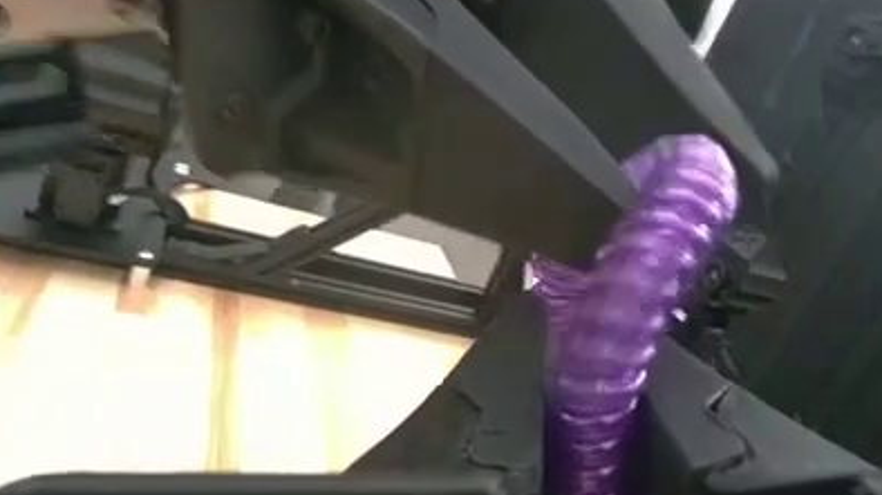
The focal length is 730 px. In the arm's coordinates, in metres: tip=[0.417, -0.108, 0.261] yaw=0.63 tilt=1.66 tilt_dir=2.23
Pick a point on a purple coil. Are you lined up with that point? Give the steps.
Purple coil: at (614, 305)
Where the gripper would land if lowered straight down: (568, 330)
Error right in the picture ≈ -0.005 m, after correcting for the viewing angle (in raw pixels, the point is right of the landing spot)
Error up in the picture ≈ -0.030 m, after correcting for the viewing angle (in raw pixels, the point is above the landing spot)
Picture right, in the arm's axes = (cos(yaw), sin(yaw)) = (cos(0.63), sin(0.63)) = (0.808, 0.589)
Picture up, in the arm's axes = (-sin(yaw), cos(yaw)) = (-0.589, 0.808)
Move = error right × picture right + error up × picture up = -0.005 × (0.808, 0.589) + (-0.030) × (-0.589, 0.808) = (0.014, -0.027) m
New position = tip + move = (0.417, -0.108) + (0.014, -0.027) = (0.431, -0.135) m
Distance to move = √(0.014² + (-0.027)²) = 0.030 m
Lined up (within 0.02 m)? 0.030 ≥ 0.02, so no
